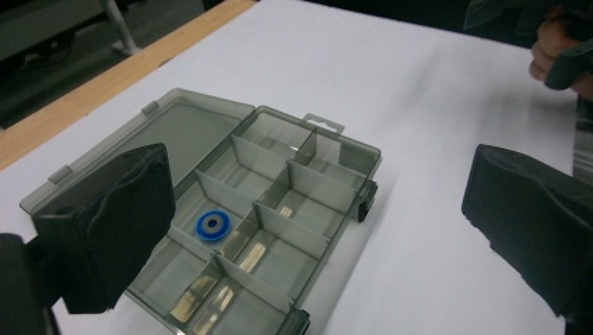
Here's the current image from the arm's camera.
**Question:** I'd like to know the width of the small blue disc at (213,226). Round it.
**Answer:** 0.03 metres.

